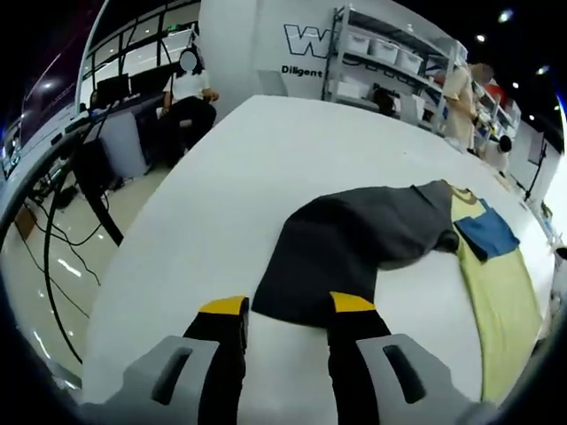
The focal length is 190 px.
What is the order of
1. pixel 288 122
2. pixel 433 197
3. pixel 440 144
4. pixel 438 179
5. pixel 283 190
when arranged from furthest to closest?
1. pixel 440 144
2. pixel 288 122
3. pixel 438 179
4. pixel 433 197
5. pixel 283 190

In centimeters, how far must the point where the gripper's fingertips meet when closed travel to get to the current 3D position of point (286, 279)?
1.5

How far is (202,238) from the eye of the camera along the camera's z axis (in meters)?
0.167

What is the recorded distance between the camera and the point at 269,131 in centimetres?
38.9

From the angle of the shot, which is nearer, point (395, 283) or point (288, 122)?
point (395, 283)

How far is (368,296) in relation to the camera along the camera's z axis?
12.9 cm

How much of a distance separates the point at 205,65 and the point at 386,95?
6.873 ft

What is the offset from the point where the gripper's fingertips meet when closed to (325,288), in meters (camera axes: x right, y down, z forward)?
(0.031, 0.007, 0.011)

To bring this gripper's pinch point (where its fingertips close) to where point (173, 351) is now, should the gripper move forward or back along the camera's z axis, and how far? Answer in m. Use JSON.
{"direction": "back", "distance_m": 0.077}

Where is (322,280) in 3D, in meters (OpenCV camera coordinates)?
(0.027, 0.053, 0.140)

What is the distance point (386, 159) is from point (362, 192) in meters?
0.189

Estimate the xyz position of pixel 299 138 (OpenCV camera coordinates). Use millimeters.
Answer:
(24, -154, 370)

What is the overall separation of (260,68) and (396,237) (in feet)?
8.292

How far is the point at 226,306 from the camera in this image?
8.9cm

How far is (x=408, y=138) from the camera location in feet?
1.823

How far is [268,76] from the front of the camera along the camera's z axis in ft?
4.731

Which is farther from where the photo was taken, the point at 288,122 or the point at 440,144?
the point at 440,144

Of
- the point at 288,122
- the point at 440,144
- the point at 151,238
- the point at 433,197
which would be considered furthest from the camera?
the point at 440,144

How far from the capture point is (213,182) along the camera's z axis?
0.764 ft

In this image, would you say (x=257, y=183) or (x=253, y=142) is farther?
(x=253, y=142)

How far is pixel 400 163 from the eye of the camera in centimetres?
35.0

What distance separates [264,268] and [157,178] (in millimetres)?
1813

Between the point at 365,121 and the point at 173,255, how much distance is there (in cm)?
71.0

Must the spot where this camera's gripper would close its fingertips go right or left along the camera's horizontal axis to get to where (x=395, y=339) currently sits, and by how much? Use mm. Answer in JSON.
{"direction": "right", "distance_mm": 45}

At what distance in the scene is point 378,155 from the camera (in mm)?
360

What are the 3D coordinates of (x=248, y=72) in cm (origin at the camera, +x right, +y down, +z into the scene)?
(-45.7, -162.1, 169.2)

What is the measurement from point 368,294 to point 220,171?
0.788ft
